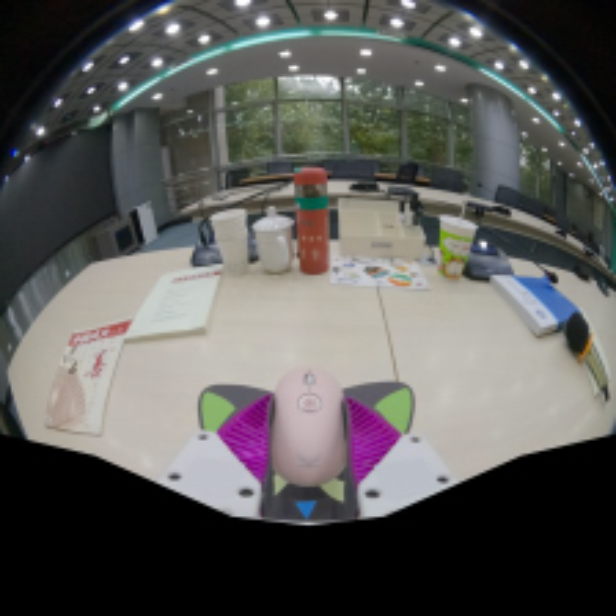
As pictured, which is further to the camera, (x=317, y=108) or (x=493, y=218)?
(x=317, y=108)

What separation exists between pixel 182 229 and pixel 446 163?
5.700m

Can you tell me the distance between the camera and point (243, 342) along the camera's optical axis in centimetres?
34.7

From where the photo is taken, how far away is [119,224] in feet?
9.212

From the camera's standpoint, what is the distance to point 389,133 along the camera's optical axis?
378.5 centimetres

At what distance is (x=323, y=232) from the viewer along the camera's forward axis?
468 mm

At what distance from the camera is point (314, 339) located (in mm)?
348

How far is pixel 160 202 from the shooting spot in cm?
395.4

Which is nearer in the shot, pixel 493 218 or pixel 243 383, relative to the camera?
pixel 243 383

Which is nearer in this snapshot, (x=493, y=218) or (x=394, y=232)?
(x=394, y=232)

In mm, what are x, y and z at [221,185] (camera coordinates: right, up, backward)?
(-1809, 2527, -4313)

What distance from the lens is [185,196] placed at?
435.8cm

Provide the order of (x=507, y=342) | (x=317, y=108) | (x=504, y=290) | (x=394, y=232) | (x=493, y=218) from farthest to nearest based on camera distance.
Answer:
(x=317, y=108)
(x=493, y=218)
(x=394, y=232)
(x=504, y=290)
(x=507, y=342)

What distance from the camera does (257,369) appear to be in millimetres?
303

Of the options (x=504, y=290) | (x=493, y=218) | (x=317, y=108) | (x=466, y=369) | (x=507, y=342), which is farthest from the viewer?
(x=317, y=108)

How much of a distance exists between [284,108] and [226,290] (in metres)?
5.016

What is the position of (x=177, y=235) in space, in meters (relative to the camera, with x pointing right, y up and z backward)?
(-2.234, 1.230, -3.538)

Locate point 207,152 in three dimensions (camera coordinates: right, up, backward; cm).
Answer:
(-207.4, 318.0, -386.1)

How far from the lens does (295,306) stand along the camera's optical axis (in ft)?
1.370

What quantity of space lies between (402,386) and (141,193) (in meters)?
5.015

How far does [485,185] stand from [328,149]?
308.4 cm

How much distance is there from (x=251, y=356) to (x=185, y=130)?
5535 mm

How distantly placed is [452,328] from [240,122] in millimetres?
5352
